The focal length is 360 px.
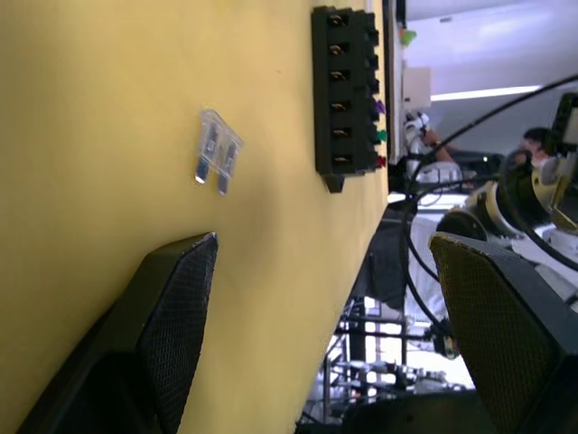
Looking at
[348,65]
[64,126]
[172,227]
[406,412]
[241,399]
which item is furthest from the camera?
[406,412]

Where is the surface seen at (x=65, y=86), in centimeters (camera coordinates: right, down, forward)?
(-3.8, -2.1, 5.9)

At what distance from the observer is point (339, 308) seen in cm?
24.9

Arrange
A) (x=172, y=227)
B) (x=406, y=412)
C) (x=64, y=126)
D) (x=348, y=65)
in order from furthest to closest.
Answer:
(x=406, y=412) > (x=348, y=65) > (x=172, y=227) > (x=64, y=126)

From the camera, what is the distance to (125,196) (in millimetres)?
70

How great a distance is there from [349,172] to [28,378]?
175 mm

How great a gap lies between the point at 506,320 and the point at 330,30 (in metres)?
0.18

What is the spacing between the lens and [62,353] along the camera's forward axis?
2.27 inches

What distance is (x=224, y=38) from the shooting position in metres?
0.11

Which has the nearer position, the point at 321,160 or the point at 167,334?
the point at 167,334

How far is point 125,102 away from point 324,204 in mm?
161

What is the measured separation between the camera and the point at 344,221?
27.4 cm

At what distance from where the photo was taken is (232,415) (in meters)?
0.10

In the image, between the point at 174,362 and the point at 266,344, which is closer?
the point at 174,362

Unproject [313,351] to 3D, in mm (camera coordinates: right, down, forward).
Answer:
(14, 72, 184)

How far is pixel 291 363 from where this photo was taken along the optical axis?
15.0 centimetres

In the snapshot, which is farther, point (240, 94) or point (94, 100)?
point (240, 94)

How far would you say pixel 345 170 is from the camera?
204 mm

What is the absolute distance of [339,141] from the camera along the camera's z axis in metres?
0.20

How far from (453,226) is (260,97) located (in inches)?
12.38

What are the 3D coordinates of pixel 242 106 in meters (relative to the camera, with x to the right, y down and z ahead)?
(-0.015, -0.036, 0.118)

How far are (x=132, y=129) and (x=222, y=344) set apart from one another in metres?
0.06

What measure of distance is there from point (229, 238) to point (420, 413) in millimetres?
233
